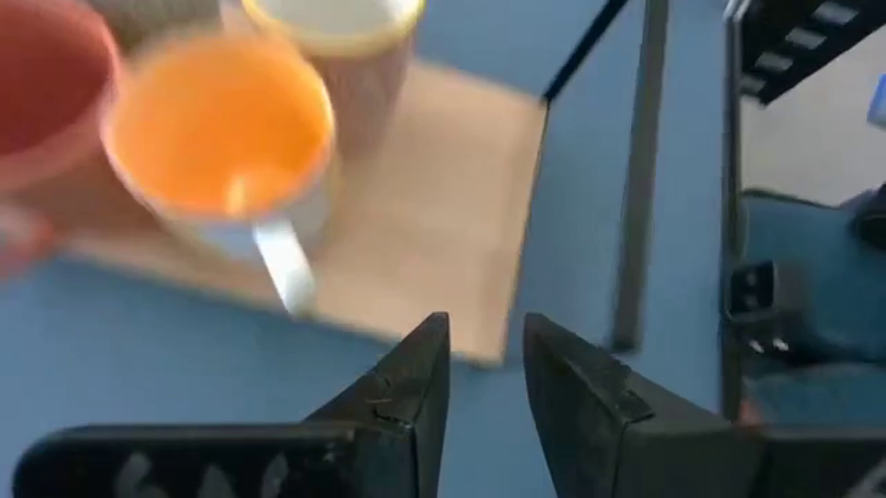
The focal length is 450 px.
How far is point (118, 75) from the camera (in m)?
0.175
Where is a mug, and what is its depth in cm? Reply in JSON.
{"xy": [219, 123], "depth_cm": 20.8}
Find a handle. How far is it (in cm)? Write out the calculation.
Pixel: (274, 235)
Opposite edges: (269, 272), (306, 255)
Size in pixels = √((306 - 269)² + (272 - 255)²) = 41 px
Physical size ≈ 1.6 cm
Depth = focal length × physical size / size in pixels = 450 × 1.6 / 41 = 17.6 cm
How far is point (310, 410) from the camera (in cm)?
27.9
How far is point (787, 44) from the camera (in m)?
0.581
